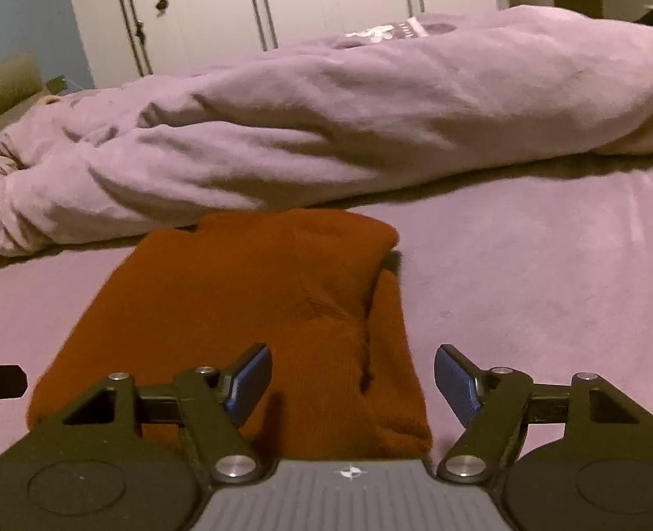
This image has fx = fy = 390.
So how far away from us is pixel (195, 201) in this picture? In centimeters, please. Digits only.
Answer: 40.8
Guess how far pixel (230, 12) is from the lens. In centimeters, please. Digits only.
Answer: 176.2
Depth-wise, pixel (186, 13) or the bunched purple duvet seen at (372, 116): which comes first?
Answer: bunched purple duvet seen at (372, 116)
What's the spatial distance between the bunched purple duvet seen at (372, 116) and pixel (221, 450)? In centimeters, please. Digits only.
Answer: 34.0
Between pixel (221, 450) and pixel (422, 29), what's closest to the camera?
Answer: pixel (221, 450)
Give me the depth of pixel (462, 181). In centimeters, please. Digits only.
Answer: 37.3
